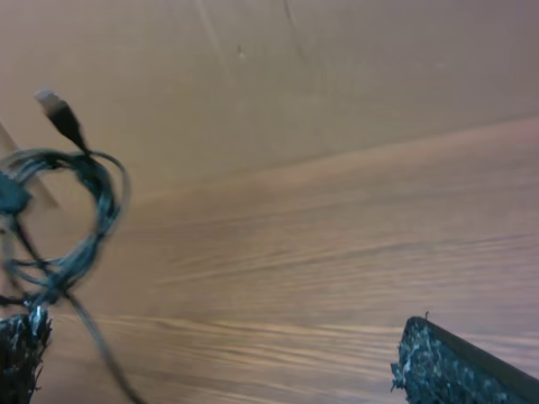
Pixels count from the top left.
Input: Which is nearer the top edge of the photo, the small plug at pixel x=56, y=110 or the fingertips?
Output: the small plug at pixel x=56, y=110
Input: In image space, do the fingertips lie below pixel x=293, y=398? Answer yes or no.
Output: no
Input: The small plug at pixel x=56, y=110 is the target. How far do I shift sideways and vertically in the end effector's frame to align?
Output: left: 122 mm; up: 21 mm
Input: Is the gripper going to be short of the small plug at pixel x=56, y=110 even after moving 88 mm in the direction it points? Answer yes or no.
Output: yes
